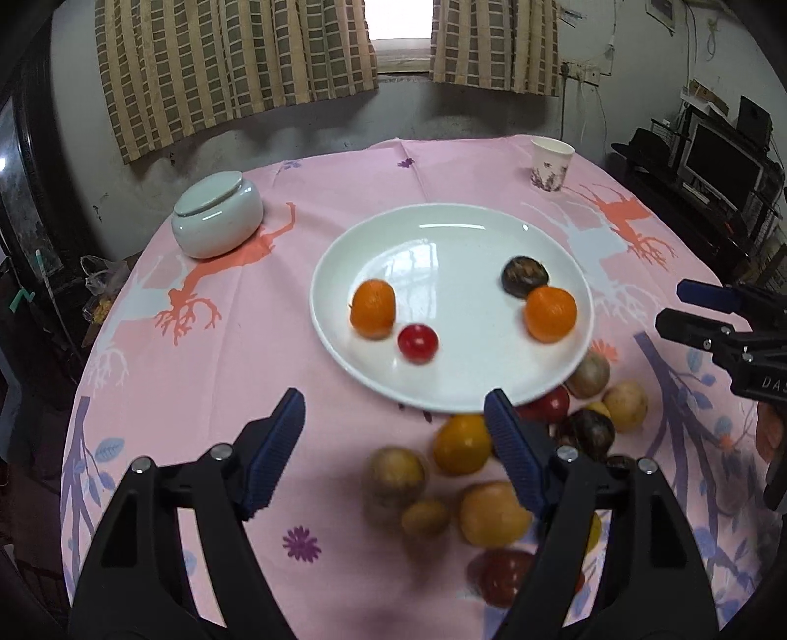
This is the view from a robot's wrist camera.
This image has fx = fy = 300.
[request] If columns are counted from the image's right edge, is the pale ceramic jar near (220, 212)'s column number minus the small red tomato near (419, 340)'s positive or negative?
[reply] positive
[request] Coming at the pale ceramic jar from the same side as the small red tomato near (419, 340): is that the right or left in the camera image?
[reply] right
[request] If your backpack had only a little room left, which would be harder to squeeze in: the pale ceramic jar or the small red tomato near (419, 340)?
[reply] the pale ceramic jar
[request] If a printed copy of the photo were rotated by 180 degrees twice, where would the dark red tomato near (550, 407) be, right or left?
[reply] right
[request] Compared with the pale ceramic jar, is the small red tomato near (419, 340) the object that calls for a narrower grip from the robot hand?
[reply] yes
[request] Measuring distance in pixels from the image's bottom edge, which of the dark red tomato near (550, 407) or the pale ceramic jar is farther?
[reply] the pale ceramic jar
